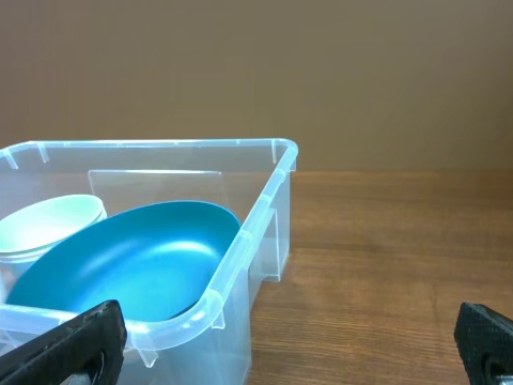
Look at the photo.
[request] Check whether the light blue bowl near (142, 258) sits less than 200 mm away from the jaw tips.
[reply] no
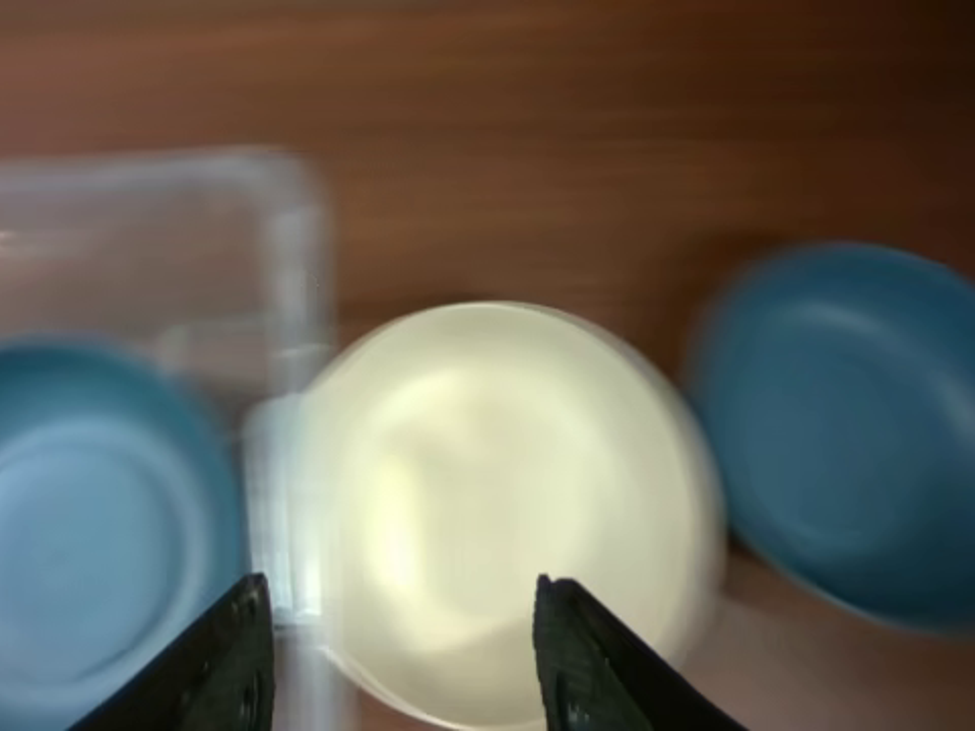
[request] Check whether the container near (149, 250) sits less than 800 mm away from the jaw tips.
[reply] yes
